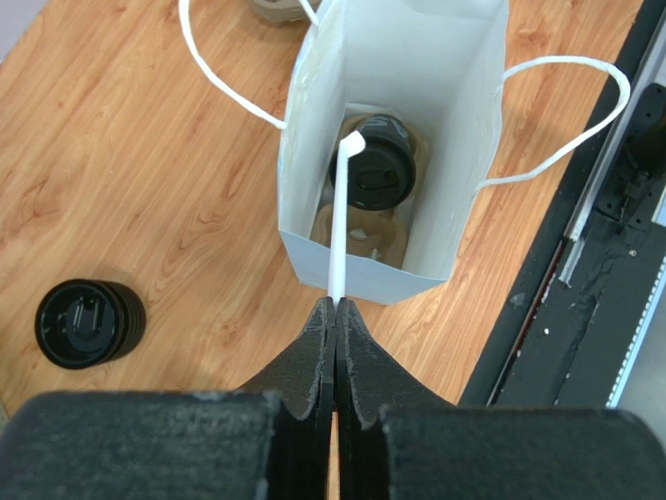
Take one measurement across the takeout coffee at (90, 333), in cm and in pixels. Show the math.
Physical span ≈ 8.6 cm
Opposite edges: (90, 280), (90, 367)
Apparent span = 367 - 280 = 87 px
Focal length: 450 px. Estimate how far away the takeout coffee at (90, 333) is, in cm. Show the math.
Distance from the camera = focal length · physical span / apparent span = 450 · 8.6 / 87 = 44.5 cm
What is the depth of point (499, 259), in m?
0.556
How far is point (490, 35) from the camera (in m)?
0.348
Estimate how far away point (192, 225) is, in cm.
54.8
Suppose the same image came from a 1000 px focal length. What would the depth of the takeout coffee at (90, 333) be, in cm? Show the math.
Distance from the camera = focal length · physical span / apparent span = 1000 · 8.6 / 87 = 98.9 cm
